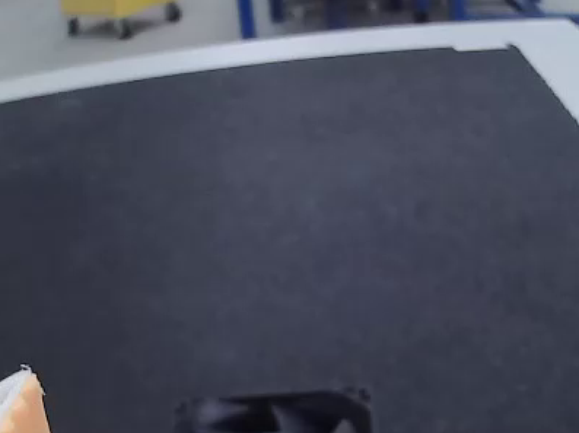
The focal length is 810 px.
1. Checking: how far is the spot at (0, 232) from my camera right now, in metres?
0.641 m.
2. what's the real distance the spot at (94, 99) to the spot at (111, 279)
(in metres)
0.464 m.
3. Checking: how far is the spot at (492, 362) from my camera right now, in metres?
0.415 m.
4. Please compute the straight-line distance between the spot at (0, 232) and the spot at (222, 3). (in metres)
3.970 m.
5. Estimate the depth separation of the spot at (222, 3) relative to the spot at (111, 279). (in metres)
3.870 m.
6. I'd like the distance from the camera to the spot at (134, 363). (in metres)
0.452 m.
7. Camera distance of the spot at (423, 147), in metres?
0.686 m.
